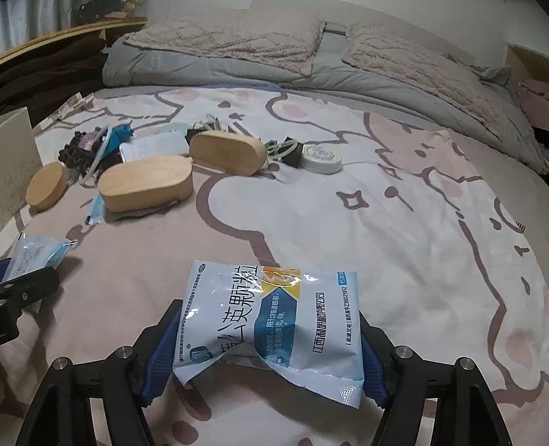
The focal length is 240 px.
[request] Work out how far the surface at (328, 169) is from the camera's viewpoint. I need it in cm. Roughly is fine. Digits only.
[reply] 26
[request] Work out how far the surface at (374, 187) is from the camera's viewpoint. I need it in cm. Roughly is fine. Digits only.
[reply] 24
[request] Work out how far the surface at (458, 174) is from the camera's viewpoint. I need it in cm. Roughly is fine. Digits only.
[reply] 31
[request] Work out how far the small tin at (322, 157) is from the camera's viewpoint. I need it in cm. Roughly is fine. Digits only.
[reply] 26
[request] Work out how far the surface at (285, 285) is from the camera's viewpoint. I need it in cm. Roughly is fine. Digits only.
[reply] 10
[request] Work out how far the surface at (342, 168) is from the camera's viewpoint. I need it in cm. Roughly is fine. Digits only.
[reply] 27
